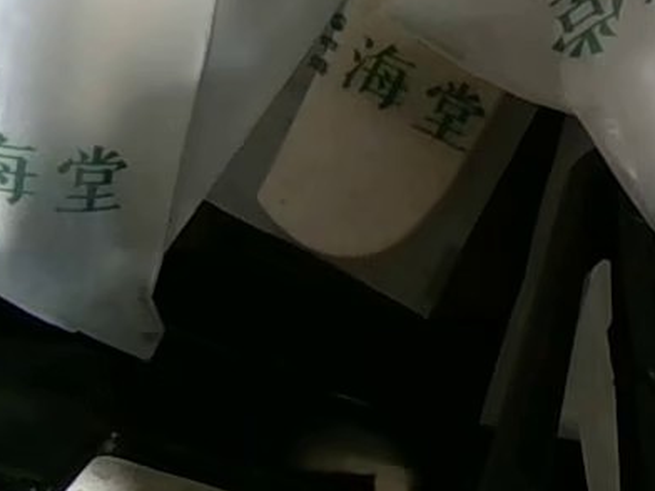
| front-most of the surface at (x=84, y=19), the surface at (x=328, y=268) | surface at (x=84, y=19) |
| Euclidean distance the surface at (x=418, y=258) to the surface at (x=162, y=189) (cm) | 3.8 |
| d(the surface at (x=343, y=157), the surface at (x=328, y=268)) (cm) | 1.8 |
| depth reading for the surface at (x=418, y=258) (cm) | 16.4 |
